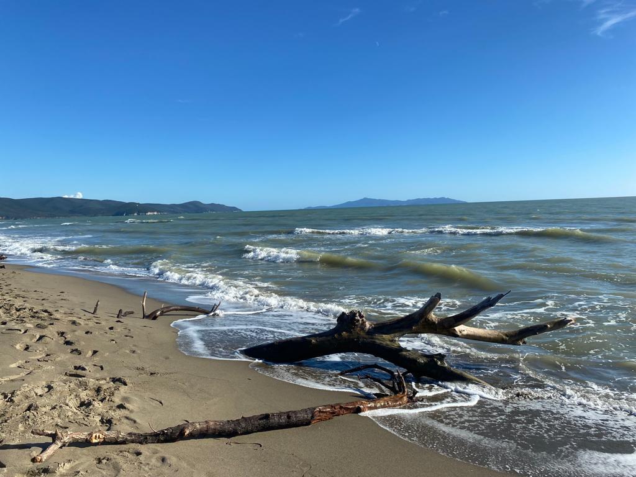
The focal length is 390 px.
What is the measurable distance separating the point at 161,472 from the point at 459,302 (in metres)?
7.90

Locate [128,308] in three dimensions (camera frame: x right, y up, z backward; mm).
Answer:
(-4359, -1611, -9062)

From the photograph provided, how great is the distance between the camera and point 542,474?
309 cm

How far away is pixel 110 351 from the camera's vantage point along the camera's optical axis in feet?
17.6

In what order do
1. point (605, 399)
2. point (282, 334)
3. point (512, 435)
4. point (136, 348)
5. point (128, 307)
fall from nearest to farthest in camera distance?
point (512, 435) < point (605, 399) < point (136, 348) < point (282, 334) < point (128, 307)

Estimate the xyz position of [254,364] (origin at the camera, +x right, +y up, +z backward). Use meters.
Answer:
(-0.86, -1.73, -5.38)

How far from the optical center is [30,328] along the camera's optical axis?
18.7 feet

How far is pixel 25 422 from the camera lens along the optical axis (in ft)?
10.2

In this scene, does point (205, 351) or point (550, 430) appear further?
point (205, 351)

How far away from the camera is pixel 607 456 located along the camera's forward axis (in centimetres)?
333

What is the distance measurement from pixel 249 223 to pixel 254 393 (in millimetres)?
49538

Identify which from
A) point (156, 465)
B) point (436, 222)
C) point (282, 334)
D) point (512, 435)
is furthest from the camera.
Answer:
point (436, 222)

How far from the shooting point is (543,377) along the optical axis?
5.00 m

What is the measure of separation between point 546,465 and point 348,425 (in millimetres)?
1646

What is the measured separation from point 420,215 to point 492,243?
125 ft

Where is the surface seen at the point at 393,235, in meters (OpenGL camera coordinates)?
(5.65, 0.21, -29.45)

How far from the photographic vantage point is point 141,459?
2795mm

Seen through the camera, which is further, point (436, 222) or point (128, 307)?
point (436, 222)

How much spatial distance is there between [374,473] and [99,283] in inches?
476

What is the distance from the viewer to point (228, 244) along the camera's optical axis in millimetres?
24984

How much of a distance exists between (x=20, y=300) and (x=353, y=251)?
545 inches

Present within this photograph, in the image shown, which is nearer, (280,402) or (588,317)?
(280,402)

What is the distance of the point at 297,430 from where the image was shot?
3.51m
